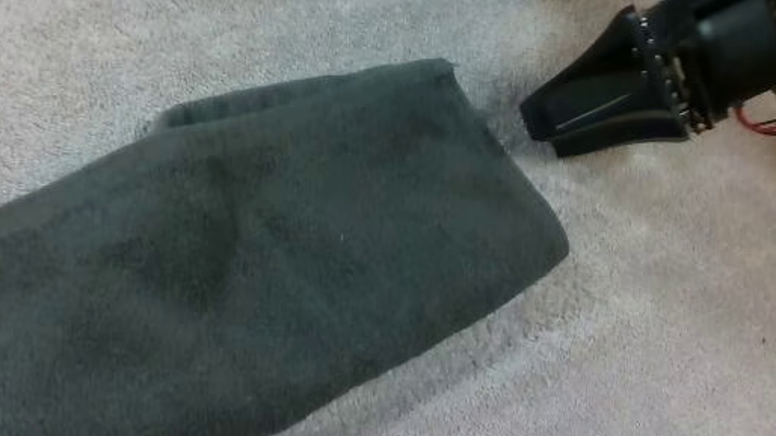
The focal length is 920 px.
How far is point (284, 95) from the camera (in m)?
0.43
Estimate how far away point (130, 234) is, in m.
0.36
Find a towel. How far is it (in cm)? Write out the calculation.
Location: (240, 296)
Endpoints: (125, 146), (283, 428)
Size in pixels = √((283 - 125)² + (428 - 146)²) = 323 px
True size ≈ 13.1 cm
Depth = focal length × true size / size in pixels = 920 × 13.1 / 323 = 37.3 cm
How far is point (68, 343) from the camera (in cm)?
33.6
